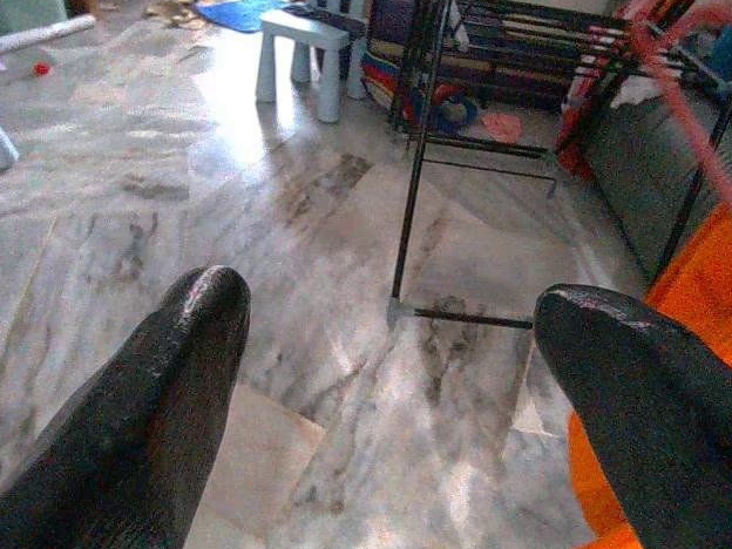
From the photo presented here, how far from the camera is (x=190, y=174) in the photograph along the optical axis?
125.3 cm

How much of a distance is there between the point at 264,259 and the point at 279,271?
5.0cm

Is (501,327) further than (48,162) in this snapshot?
No

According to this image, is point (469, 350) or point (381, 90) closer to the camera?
point (469, 350)

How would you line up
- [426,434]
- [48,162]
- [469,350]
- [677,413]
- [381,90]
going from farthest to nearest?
[381,90]
[48,162]
[469,350]
[426,434]
[677,413]

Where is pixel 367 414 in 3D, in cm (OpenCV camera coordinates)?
(0.3, 24.8, 84.6)

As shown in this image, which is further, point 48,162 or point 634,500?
point 48,162

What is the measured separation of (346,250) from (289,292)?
18.9cm

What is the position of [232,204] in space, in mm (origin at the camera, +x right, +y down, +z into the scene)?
(-330, -173, 1187)

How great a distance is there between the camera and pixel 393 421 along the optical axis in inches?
33.21

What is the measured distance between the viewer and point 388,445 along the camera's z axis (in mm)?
814

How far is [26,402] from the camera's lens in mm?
780

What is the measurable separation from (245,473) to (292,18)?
1.279 m

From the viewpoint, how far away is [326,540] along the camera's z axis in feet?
2.298

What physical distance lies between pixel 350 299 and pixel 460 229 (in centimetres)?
38.8

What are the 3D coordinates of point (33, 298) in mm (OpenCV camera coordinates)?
(-634, 46, 913)

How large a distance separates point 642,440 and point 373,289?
0.981 metres

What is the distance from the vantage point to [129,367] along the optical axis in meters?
0.064

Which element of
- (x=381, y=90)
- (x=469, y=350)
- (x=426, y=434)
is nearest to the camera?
(x=426, y=434)

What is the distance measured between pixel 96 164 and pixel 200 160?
253 mm

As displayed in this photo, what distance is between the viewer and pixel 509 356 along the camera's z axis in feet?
3.205

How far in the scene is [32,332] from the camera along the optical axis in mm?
864

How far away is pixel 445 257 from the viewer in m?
1.151
